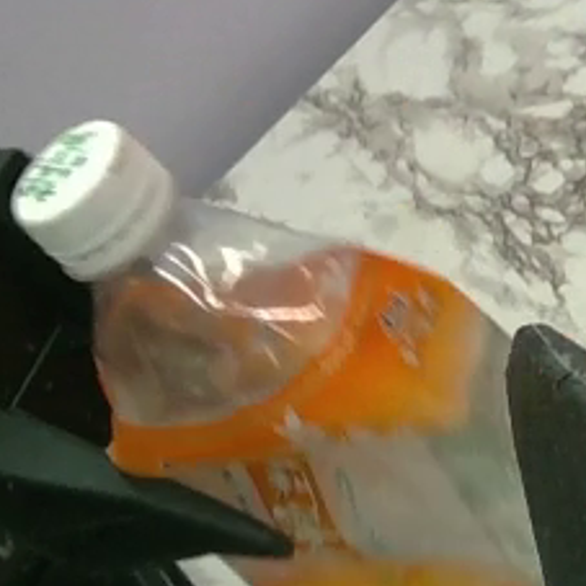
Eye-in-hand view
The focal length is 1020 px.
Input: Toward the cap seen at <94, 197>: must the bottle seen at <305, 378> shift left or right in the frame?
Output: Left.
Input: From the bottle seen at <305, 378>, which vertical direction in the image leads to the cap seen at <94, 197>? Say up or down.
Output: Up.
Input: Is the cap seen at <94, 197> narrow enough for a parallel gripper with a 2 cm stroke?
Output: No.
